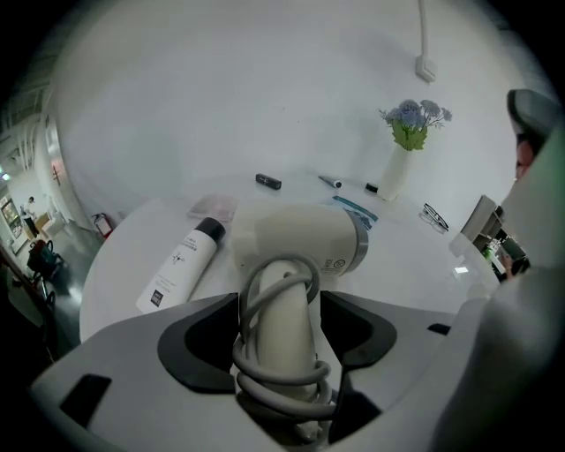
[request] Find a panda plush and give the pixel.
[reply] Not in view
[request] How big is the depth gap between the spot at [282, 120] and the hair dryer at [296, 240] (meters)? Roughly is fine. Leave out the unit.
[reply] 0.29
